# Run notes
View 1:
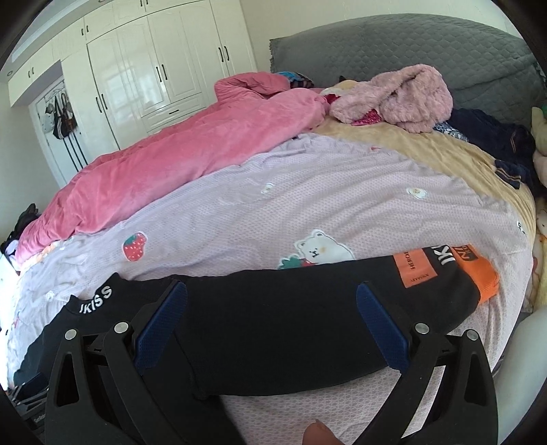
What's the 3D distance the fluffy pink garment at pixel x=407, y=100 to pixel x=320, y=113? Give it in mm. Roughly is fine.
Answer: 336
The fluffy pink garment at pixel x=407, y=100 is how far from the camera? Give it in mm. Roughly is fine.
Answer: 531
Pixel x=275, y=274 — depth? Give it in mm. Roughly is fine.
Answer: 237
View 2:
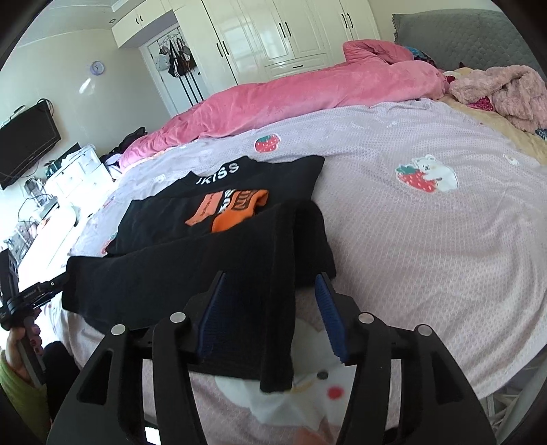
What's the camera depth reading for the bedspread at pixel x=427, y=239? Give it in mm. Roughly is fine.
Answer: 157
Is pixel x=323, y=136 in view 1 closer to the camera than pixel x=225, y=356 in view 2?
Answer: No.
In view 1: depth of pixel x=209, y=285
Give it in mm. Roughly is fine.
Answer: 242
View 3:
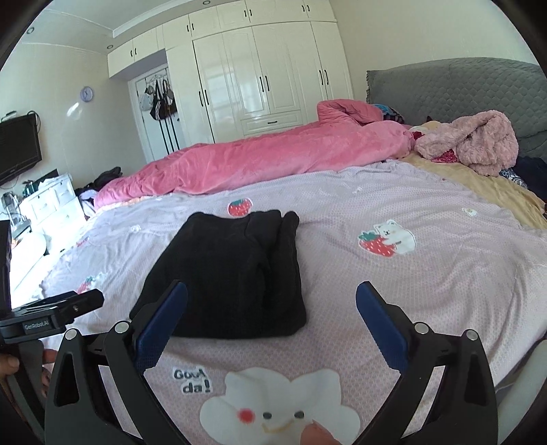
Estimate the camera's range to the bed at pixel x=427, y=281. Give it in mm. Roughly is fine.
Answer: 200
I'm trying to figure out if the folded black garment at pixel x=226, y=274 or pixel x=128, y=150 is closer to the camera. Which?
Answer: folded black garment at pixel x=226, y=274
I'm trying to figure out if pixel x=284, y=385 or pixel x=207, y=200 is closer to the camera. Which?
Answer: pixel x=284, y=385
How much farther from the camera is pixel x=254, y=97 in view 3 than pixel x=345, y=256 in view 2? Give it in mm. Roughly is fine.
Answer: 2188
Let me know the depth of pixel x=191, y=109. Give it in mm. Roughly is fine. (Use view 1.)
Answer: 2175
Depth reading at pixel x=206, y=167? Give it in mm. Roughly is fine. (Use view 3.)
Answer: 642
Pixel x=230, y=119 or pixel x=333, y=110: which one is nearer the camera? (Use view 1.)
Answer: pixel x=230, y=119
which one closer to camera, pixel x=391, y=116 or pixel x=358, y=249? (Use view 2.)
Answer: pixel x=358, y=249
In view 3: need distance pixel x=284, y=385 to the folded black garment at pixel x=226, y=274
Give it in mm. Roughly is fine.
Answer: 129
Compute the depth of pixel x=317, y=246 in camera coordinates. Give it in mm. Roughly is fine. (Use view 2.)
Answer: 167
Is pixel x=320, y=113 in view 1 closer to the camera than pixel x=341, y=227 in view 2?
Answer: No.
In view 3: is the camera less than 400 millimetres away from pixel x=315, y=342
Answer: Yes.
